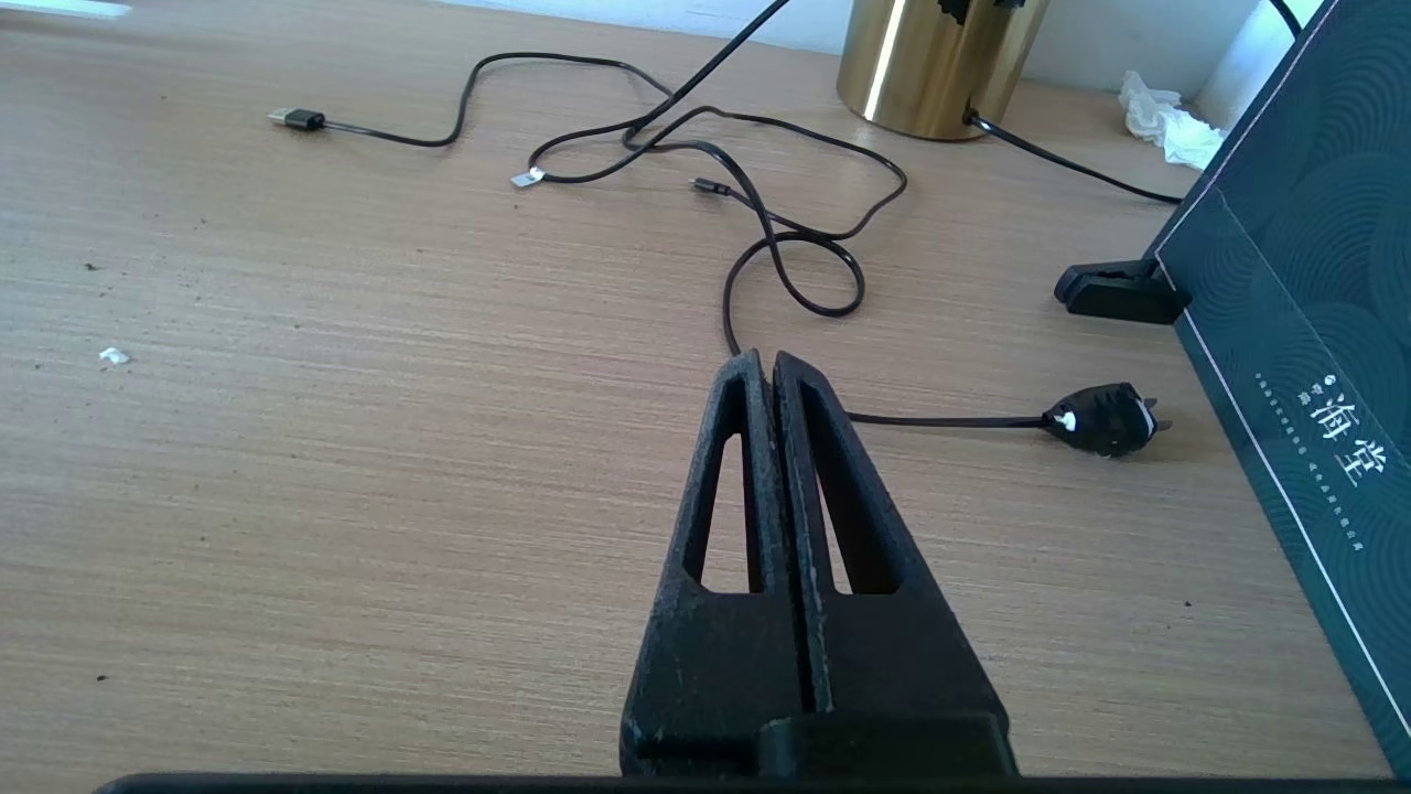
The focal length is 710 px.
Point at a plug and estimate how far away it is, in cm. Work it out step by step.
Position in the image: (1105, 422)
Opposite edges: (1048, 430), (1151, 414)
Apparent size = sqrt((1151 - 1048)**2 + (430 - 414)**2) = 104 px
Physical size ~ 4.6 cm
Depth = focal length * physical size / apparent size = 710 * 4.6 / 104 = 31.4 cm
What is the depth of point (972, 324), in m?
0.385
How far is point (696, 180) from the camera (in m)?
0.426
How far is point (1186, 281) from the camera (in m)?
0.400
